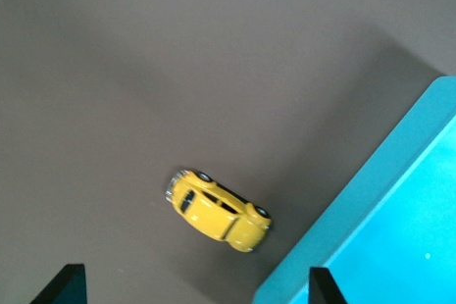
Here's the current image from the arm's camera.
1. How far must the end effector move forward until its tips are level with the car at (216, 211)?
Around 8.0in to go.
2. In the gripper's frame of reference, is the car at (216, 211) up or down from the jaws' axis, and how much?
It's 1.4in down in the gripper's frame.
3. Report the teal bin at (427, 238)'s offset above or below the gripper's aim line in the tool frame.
Shift 2.6in down.
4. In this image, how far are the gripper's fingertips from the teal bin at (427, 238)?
12.0in away.
